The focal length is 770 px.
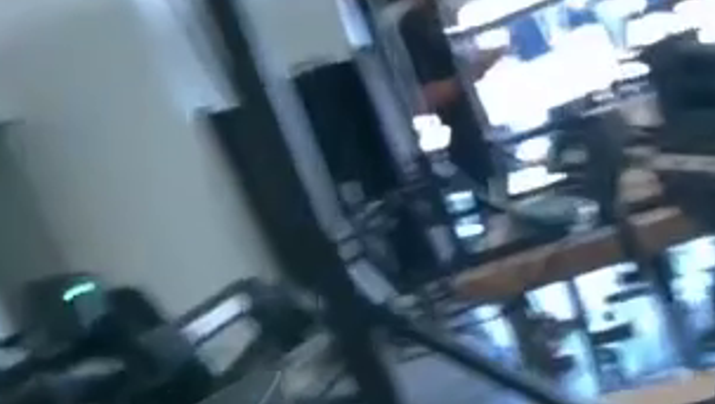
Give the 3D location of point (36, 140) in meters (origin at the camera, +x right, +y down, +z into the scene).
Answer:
(-1.657, -0.304, 4.288)

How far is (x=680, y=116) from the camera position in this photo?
48.8cm

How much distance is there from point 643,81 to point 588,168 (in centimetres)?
8.0

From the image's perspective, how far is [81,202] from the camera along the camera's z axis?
4.256 metres

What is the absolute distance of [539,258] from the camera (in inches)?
76.34

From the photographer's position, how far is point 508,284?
1969 millimetres

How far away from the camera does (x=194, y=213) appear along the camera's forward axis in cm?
413.1

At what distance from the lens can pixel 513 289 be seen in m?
1.964

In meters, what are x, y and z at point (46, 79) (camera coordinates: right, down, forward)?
(-1.582, -0.614, 4.252)

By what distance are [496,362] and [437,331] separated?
0.224ft

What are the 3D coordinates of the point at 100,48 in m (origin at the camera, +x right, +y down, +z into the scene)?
(-1.284, -0.761, 4.179)

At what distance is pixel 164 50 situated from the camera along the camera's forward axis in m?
4.125

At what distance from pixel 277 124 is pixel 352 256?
0.145 m

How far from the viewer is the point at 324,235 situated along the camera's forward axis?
2.451 feet

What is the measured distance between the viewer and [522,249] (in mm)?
2089
